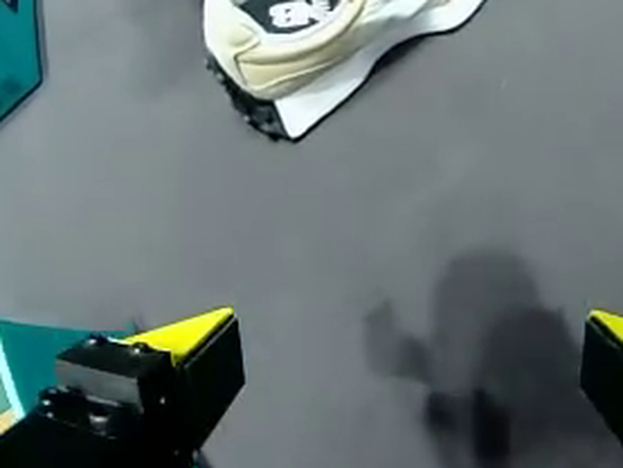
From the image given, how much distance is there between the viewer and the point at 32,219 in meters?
0.41

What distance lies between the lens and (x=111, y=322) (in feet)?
1.20

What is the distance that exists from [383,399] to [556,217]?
17.0 centimetres

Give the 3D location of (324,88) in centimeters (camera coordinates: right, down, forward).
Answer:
(0.8, -10.3, 33.1)

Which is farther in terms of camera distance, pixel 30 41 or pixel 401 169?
pixel 30 41

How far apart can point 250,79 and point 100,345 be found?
24.5 centimetres

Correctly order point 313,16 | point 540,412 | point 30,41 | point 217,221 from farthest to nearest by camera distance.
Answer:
point 30,41 → point 217,221 → point 313,16 → point 540,412

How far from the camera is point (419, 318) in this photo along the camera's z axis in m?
0.30

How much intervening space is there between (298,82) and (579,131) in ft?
0.67

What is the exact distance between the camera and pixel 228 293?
0.34 metres

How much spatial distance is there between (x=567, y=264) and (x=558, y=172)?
0.217ft

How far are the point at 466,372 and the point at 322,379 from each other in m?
0.10

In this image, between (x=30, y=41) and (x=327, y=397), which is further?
(x=30, y=41)

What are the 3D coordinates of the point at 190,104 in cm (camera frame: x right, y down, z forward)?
(-10.6, -10.4, 38.6)

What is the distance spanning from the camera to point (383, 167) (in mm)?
331

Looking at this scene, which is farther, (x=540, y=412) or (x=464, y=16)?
(x=464, y=16)

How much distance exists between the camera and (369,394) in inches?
12.01

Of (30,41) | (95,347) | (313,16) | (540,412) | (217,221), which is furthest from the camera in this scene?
(30,41)

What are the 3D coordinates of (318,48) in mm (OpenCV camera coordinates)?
(1, -115, 283)

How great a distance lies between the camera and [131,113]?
401 millimetres

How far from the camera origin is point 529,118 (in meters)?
0.31

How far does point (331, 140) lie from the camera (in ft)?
1.13

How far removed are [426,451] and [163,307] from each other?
0.21 meters
